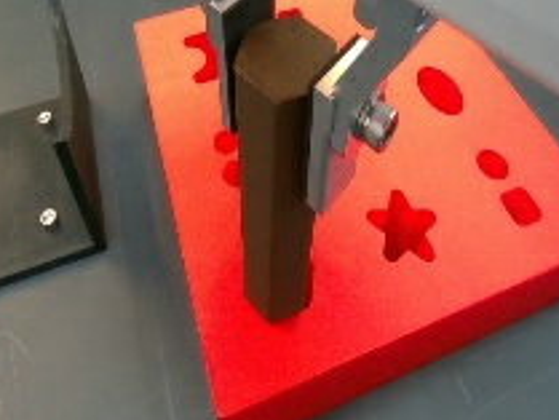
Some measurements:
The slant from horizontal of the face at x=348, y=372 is 90°.
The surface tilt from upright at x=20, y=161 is 90°.
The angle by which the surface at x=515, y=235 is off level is 0°.
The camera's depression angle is 51°.
